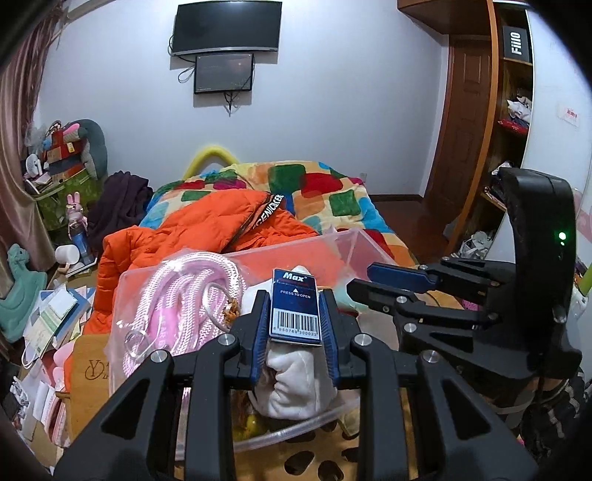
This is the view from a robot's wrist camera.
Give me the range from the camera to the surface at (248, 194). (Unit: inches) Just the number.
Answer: 15.8
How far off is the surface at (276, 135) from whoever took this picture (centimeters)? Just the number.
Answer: 159.0
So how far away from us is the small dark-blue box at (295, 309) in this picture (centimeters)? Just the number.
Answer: 11.1
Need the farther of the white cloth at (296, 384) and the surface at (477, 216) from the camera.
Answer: surface at (477, 216)
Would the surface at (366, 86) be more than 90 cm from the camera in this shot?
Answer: Yes.
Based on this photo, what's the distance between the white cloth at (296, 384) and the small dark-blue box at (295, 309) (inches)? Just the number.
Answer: 1.5
